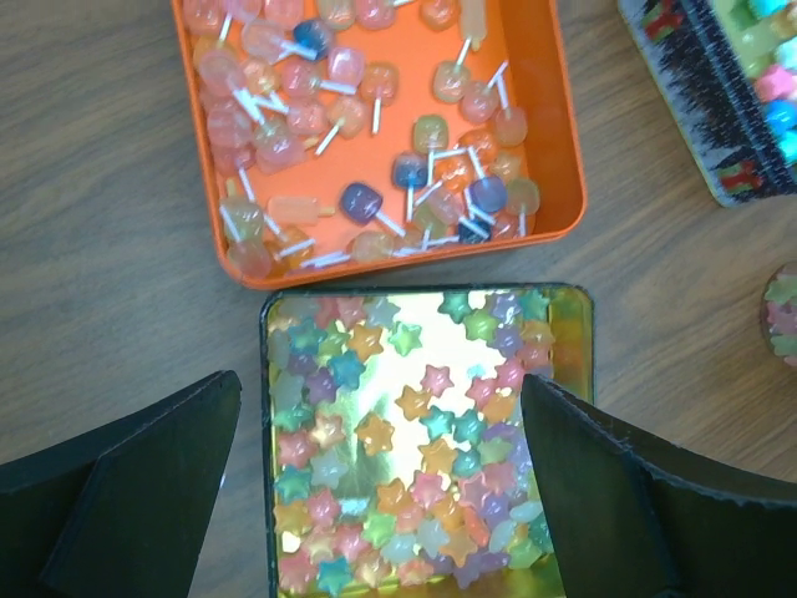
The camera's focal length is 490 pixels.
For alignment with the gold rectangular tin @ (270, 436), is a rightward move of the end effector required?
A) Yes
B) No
B
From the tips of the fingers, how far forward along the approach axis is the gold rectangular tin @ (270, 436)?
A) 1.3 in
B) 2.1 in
A
